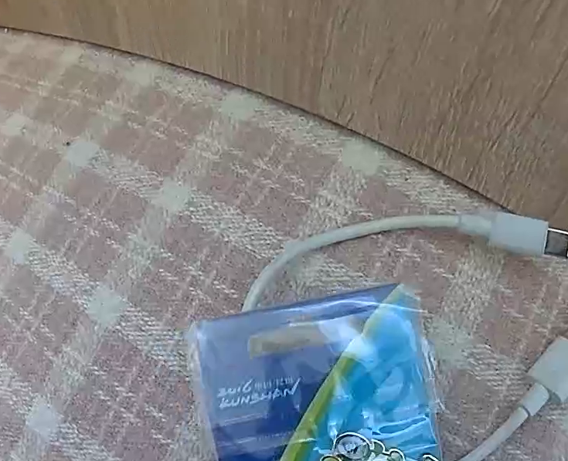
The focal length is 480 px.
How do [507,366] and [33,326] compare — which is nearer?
[507,366]

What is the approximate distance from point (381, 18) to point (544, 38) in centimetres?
5.1

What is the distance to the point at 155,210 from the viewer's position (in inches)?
7.21

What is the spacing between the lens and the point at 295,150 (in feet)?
0.620

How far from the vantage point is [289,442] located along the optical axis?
0.368 ft

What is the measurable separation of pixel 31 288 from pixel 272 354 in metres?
0.115

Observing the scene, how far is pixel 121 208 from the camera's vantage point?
7.31 inches

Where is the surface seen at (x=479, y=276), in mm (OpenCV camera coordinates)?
(70, 15, 161)

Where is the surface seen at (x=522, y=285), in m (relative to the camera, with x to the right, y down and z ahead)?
(0.087, 0.017, 0.158)

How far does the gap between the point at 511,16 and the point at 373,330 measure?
0.323 ft

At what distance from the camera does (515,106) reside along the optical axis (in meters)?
0.135

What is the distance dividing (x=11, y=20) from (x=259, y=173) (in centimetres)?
22.0

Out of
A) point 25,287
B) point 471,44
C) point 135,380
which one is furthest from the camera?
point 25,287

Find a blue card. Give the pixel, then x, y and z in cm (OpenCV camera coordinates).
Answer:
(333, 419), at (1.2, 4.8, 11.3)

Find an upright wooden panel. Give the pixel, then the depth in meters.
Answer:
(426, 25), 0.134 meters

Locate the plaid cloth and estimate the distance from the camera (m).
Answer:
(1,265), 0.183 m

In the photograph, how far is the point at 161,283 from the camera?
0.169 metres

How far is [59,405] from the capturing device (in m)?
0.152

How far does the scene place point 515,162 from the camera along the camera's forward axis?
15.0 cm

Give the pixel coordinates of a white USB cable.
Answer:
[565, 365]

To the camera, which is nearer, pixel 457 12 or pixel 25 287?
pixel 457 12
